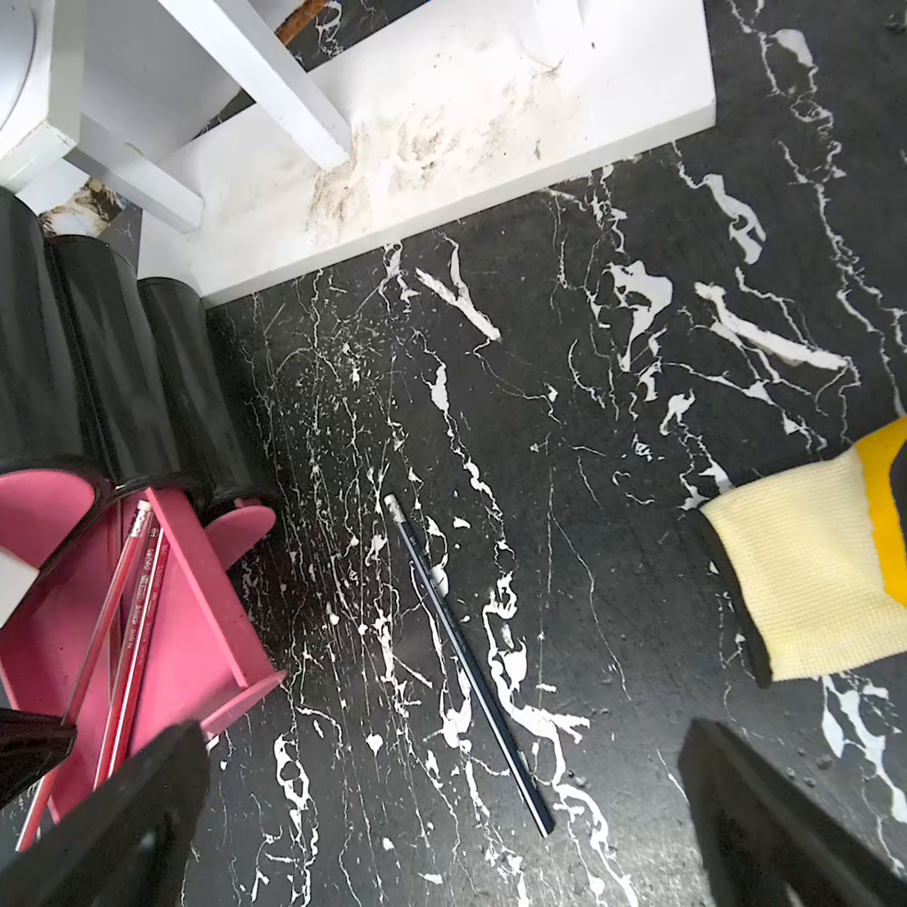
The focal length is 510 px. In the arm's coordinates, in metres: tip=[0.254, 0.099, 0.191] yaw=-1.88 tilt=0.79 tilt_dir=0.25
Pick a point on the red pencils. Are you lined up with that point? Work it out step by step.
Red pencils: pixel (144, 597)
Going straight down, the gripper lands at: (620, 634)
Offset right in the picture ≈ -0.268 m
Offset up in the picture ≈ 0.011 m
Picture right, in the arm's axes = (cos(yaw), sin(yaw)) = (cos(-1.88), sin(-1.88)) = (-0.304, -0.953)
Picture up, in the arm's axes = (-sin(yaw), cos(yaw)) = (0.953, -0.304)
Move = offset right × picture right + offset up × picture up = -0.268 × (-0.304, -0.953) + 0.011 × (0.953, -0.304) = (0.092, 0.252) m
New position = tip + move = (0.254, 0.099) + (0.092, 0.252) = (0.346, 0.351) m
Distance to move = √(0.092² + 0.252²) = 0.268 m
Lined up (within 0.02 m)? 0.268 ≥ 0.02, so no
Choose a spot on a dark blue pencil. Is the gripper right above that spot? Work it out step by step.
Dark blue pencil: pixel (470, 665)
Going straight down, the gripper lands at: (620, 634)
Offset right in the picture ≈ -0.081 m
Offset up in the picture ≈ -0.020 m
Picture right, in the arm's axes = (cos(yaw), sin(yaw)) = (cos(-1.88), sin(-1.88)) = (-0.304, -0.953)
Picture up, in the arm's axes = (-sin(yaw), cos(yaw)) = (0.953, -0.304)
Move = offset right × picture right + offset up × picture up = -0.081 × (-0.304, -0.953) + (-0.020) × (0.953, -0.304) = (0.006, 0.083) m
New position = tip + move = (0.254, 0.099) + (0.006, 0.083) = (0.260, 0.182) m
Distance to move = √(0.006² + 0.083²) = 0.083 m
Lined up (within 0.02 m)? 0.083 ≥ 0.02, so no
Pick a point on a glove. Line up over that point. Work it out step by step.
Glove: pixel (824, 565)
Going straight down, the gripper lands at: (620, 634)
Offset right in the picture ≈ 0.084 m
Offset up in the picture ≈ 0.032 m
Picture right, in the arm's axes = (cos(yaw), sin(yaw)) = (cos(-1.88), sin(-1.88)) = (-0.304, -0.953)
Picture up, in the arm's axes = (-sin(yaw), cos(yaw)) = (0.953, -0.304)
Move = offset right × picture right + offset up × picture up = 0.084 × (-0.304, -0.953) + 0.032 × (0.953, -0.304) = (0.005, -0.090) m
New position = tip + move = (0.254, 0.099) + (0.005, -0.090) = (0.259, 0.009) m
Distance to move = √(0.005² + (-0.090)²) = 0.090 m
Lined up to begin with (within 0.02 m)? 0.090 ≥ 0.02, so no
